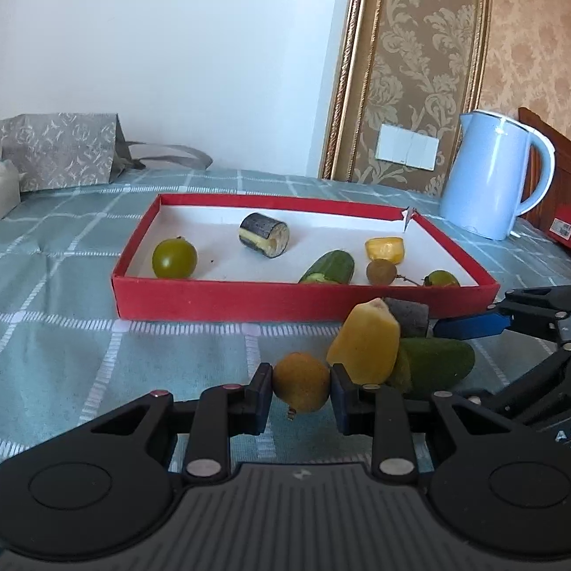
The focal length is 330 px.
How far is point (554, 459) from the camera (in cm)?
5.0
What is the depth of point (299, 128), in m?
0.749
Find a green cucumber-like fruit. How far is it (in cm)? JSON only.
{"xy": [434, 363], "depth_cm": 17.6}
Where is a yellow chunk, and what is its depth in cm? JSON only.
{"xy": [366, 343], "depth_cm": 17.3}
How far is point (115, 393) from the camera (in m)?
0.150
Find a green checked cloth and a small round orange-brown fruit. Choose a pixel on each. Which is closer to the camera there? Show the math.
Green checked cloth: pixel (41, 308), depth ≈ 18.9 cm
Small round orange-brown fruit: pixel (301, 381), depth ≈ 13.3 cm
Compare the depths: 13.3 < 18.9
Closer: small round orange-brown fruit
